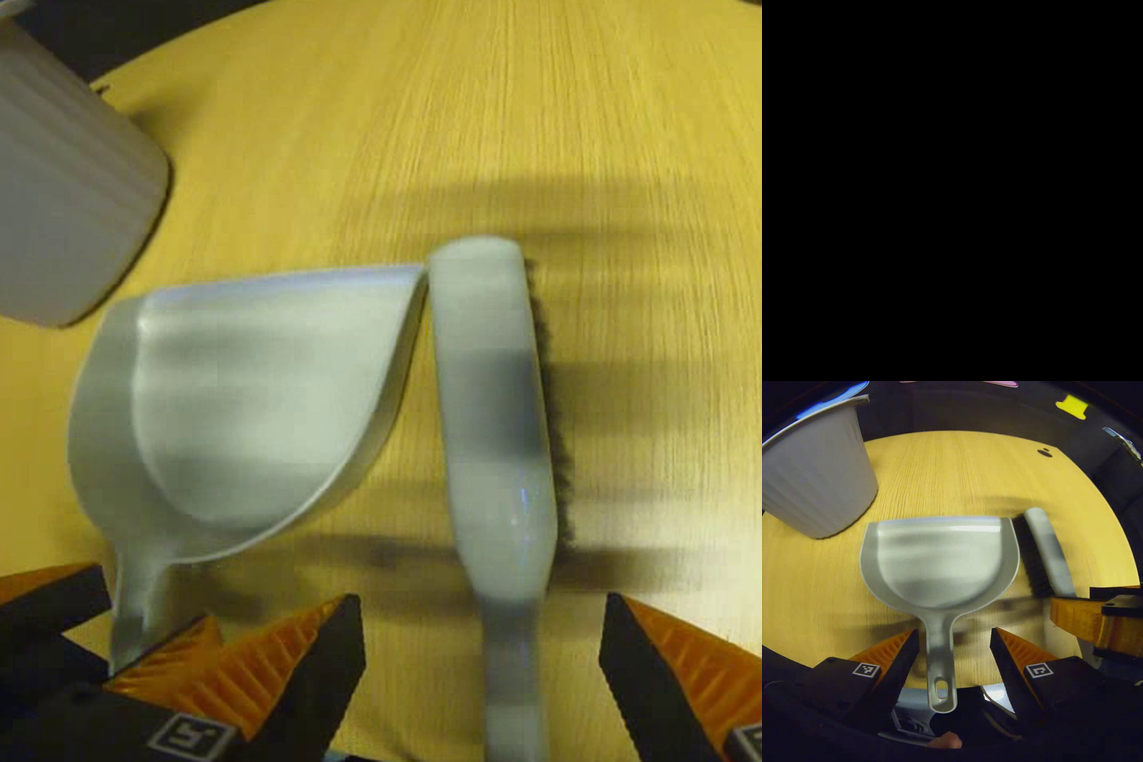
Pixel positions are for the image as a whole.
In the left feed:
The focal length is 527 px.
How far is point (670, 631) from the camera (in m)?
0.117
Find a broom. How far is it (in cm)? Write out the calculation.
Pixel: (497, 448)
Edges: (457, 554), (556, 541)
Size in the image = sqrt((556 - 457)^2 + (554 - 541)^2) = 100 px
True size ≈ 3.2 cm
Distance from the camera = focal length * true size / size in the image = 527 * 3.2 / 100 = 16.9 cm
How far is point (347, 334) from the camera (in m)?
0.223
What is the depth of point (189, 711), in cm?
8.2
